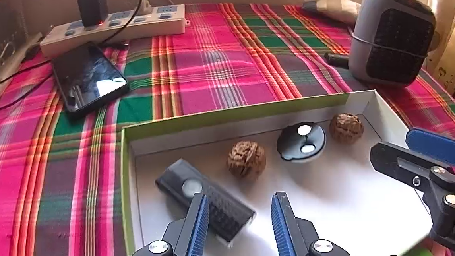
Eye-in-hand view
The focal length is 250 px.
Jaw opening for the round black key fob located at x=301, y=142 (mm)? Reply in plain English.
The round black key fob located at x=301, y=142 measures 42 mm across.
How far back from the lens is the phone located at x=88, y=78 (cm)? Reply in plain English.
The phone located at x=88, y=78 has a depth from the camera of 24.6 cm.
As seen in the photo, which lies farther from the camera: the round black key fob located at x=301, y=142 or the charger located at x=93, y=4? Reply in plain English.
Of the two, the round black key fob located at x=301, y=142 and the charger located at x=93, y=4, the farther is the charger.
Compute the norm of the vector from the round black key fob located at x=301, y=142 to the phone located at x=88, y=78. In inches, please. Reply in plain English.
The straight-line distance between the round black key fob located at x=301, y=142 and the phone located at x=88, y=78 is 9.7 in.
